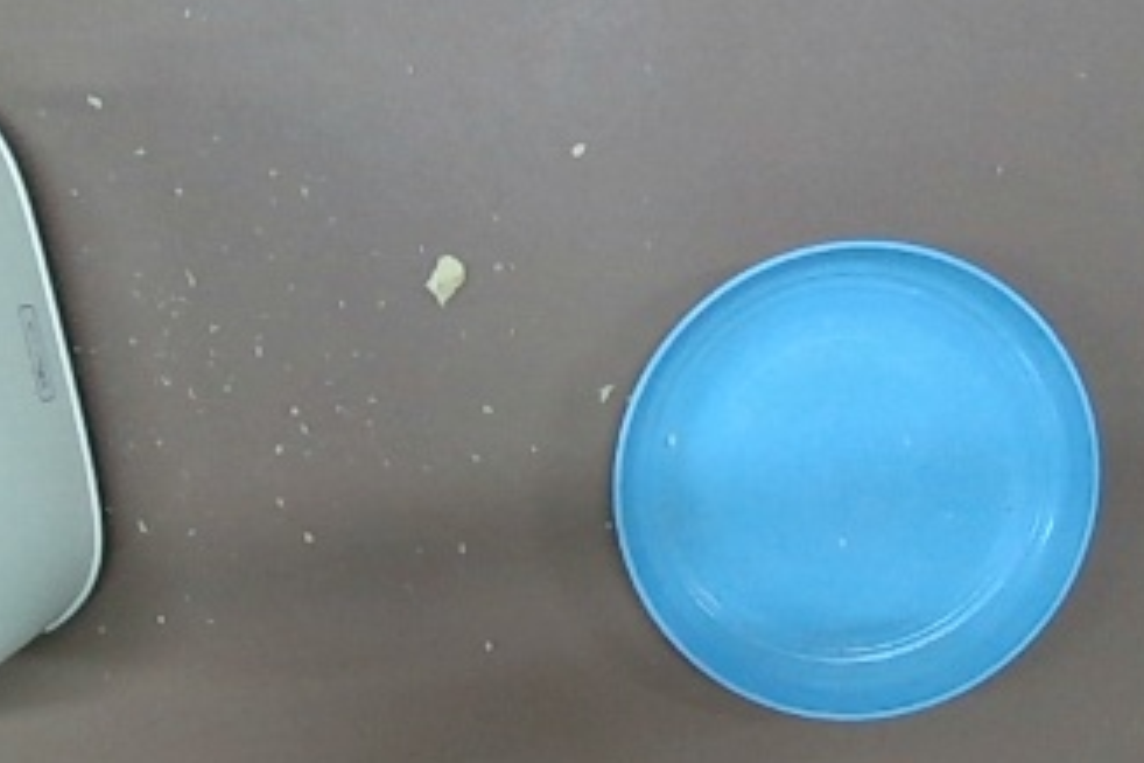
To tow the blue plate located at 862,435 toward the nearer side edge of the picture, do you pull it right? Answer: Yes
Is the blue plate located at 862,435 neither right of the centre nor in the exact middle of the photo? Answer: No
